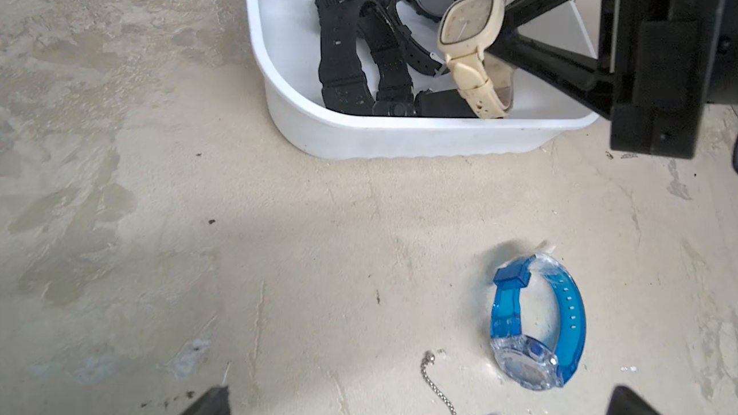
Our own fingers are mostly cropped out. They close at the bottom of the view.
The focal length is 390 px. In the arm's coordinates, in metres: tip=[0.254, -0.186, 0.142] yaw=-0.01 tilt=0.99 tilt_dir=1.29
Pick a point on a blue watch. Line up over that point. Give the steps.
Blue watch: at (541, 368)
Spot straight below the gripper: (329, 397)
Offset right in the picture ≈ 0.109 m
Offset up in the picture ≈ 0.013 m
Picture right, in the arm's axes = (cos(yaw), sin(yaw)) = (cos(-0.01), sin(-0.01)) = (1.000, -0.010)
Picture up, in the arm's axes = (-sin(yaw), cos(yaw)) = (0.010, 1.000)
Move = offset right · picture right + offset up · picture up = 0.109 · (1.000, -0.010) + 0.013 · (0.010, 1.000) = (0.109, 0.012) m
New position = tip + move = (0.254, -0.186) + (0.109, 0.012) = (0.363, -0.174) m
Length of the move = √(0.109² + 0.012²) = 0.110 m
Lined up already (within 0.02 m)? 0.110 ≥ 0.02, so no
